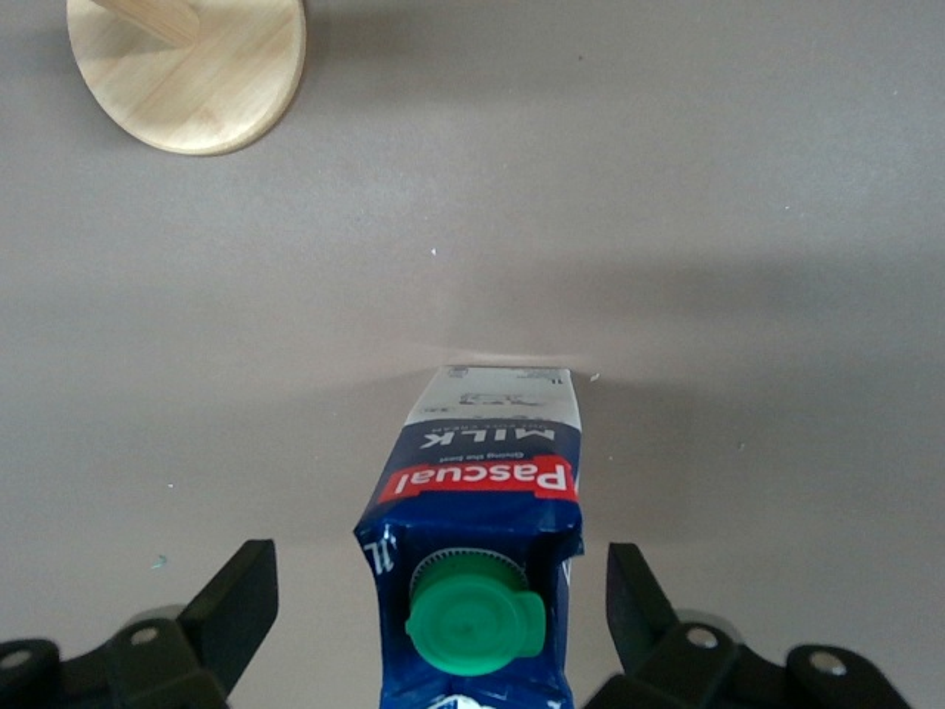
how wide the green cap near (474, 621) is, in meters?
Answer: 0.032 m
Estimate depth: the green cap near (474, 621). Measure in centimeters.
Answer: 14.2 cm
